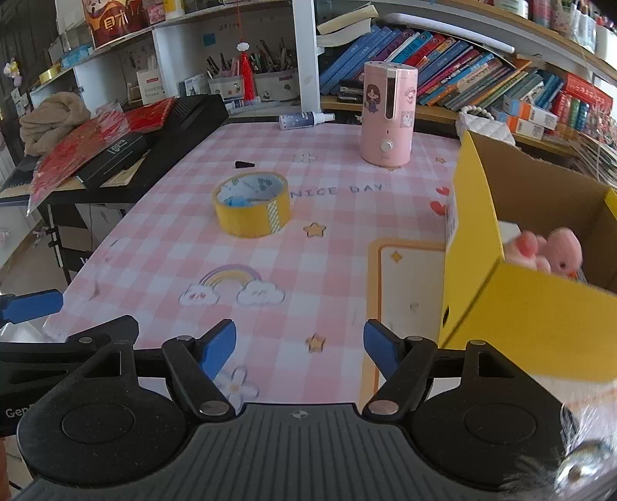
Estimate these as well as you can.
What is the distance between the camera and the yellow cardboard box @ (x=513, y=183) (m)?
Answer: 0.267 m
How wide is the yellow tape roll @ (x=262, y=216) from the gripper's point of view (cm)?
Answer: 8.6 cm
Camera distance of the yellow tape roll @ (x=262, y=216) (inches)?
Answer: 12.2 in
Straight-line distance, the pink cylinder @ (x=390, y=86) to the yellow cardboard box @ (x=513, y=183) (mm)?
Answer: 206 mm
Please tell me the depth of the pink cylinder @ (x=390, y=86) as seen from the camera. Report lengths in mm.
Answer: 330 mm
